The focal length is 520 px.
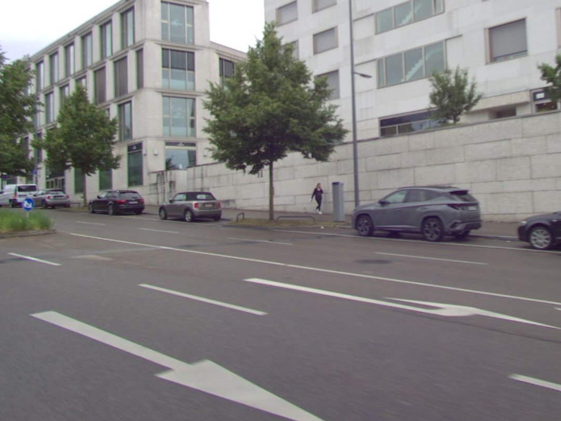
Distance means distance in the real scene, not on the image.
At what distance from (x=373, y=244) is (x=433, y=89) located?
658 inches

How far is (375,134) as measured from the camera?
32.3 meters

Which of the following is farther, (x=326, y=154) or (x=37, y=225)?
(x=326, y=154)

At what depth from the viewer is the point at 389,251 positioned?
1355 cm

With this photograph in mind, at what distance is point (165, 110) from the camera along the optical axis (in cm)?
4650

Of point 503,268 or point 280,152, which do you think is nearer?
point 503,268

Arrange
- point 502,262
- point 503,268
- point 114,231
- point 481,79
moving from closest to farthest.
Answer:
point 503,268, point 502,262, point 114,231, point 481,79

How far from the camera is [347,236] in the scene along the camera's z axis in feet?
59.0

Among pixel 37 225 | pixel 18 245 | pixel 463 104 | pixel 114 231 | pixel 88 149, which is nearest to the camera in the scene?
pixel 18 245

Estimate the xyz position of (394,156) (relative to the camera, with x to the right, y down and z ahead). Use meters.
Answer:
(5.65, -2.62, 25.27)

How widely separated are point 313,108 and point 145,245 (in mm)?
9553

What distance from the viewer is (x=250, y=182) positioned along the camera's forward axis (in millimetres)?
33983

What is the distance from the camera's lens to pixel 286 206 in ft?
103

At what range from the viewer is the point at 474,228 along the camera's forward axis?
15158 millimetres

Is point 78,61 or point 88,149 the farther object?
point 78,61

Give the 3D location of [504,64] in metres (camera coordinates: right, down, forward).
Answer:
(11.68, -7.38, 25.63)

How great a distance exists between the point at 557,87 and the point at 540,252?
10.4 m

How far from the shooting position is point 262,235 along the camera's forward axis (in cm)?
1908

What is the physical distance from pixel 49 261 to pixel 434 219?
10.2m

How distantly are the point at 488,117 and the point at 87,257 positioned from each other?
21.7 meters

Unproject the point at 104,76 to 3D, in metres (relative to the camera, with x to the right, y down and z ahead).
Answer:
(-16.22, -12.27, 50.55)

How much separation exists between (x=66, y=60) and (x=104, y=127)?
2520 cm

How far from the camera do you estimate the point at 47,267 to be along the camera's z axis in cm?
1091
